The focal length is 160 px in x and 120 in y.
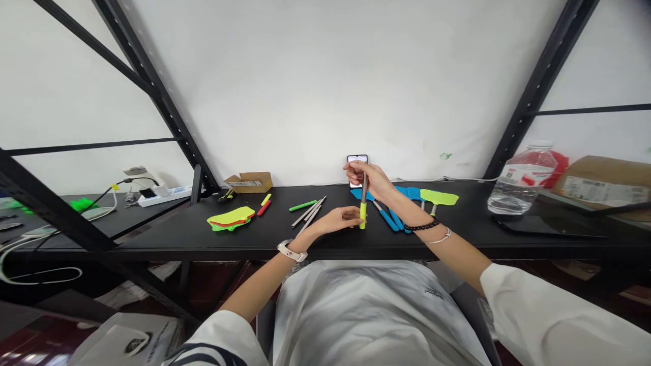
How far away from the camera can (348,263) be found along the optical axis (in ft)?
1.555

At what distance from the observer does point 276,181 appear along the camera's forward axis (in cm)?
71.4

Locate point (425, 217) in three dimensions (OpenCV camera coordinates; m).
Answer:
(0.162, 0.075, 0.271)

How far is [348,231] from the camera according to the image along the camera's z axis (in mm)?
403

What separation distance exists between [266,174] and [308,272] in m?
0.481

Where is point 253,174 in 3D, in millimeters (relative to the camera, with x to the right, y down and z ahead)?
(-315, -48, 678)

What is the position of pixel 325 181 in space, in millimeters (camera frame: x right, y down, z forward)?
(-13, -9, 699)

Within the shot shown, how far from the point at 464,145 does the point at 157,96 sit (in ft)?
3.500

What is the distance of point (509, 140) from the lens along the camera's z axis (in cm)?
55.6

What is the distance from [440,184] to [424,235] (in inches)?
19.22

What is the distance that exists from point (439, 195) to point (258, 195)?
637 mm

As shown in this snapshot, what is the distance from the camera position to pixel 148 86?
49.5 cm

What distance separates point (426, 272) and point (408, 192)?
11.83 inches

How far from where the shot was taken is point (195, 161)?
2.136 feet

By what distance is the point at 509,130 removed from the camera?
0.539 metres

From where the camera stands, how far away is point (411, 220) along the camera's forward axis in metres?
0.278

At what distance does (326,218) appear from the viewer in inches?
12.86

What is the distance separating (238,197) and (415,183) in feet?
2.367
